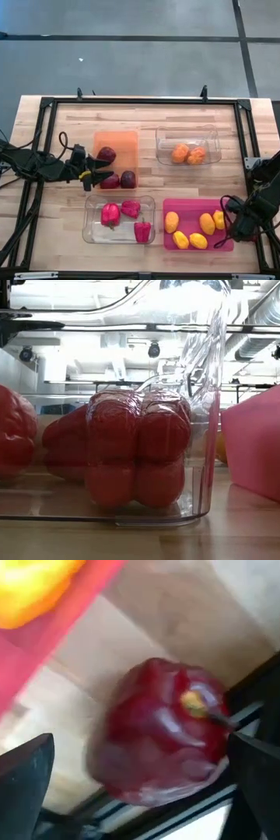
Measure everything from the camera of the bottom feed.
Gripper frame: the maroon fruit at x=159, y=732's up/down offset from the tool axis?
4 millimetres up
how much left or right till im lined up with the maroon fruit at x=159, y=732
6 millimetres to the right
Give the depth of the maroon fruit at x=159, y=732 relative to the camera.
110 millimetres
